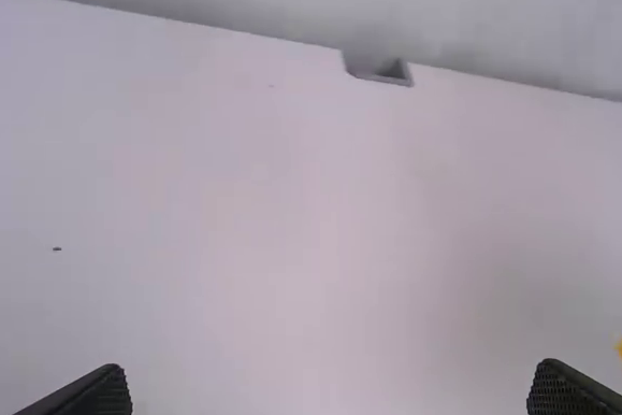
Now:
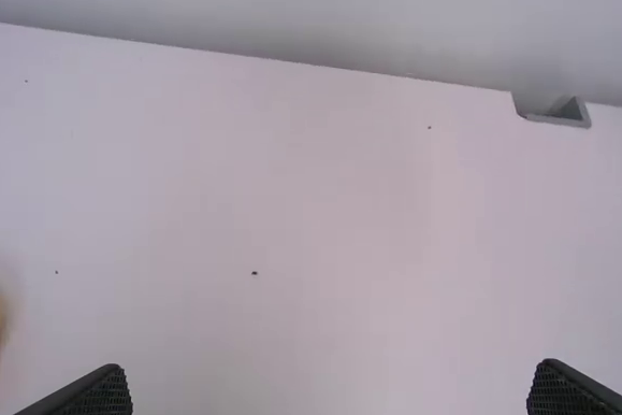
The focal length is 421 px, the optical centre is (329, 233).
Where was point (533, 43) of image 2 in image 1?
[357, 1]
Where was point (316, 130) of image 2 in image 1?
[131, 85]
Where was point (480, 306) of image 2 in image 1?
[314, 259]
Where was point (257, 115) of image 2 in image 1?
[54, 66]
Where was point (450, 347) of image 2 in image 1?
[286, 302]
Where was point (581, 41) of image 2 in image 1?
[400, 2]
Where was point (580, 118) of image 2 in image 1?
[404, 78]
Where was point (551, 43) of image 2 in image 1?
[374, 2]
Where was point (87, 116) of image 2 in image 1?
out of view
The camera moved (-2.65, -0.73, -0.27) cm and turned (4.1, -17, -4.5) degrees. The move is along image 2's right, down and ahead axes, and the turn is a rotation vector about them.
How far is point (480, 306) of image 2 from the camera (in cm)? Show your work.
Match in image 1: (314, 259)
Lens distortion: small
With the camera's turn undone = (314, 259) rotated by (-4.1, 17, 4.5) degrees = (438, 295)
Disparity in x = 438 - 480 = -42 px
Pixels from centre = 438 - 329 = 109 px
Depth = (focal length * move right - pixels from centre * move ahead) / disparity = (421 * (-2.65) - 109 * (-0.27)) / (-42) = (-1115.65 - (-29.43)) / (-42) = -1086.22 / (-42) = 25.9 cm
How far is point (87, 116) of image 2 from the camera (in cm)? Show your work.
Match in image 1: out of view, so can't triangulate
Estimated depth ~ 27.8 cm
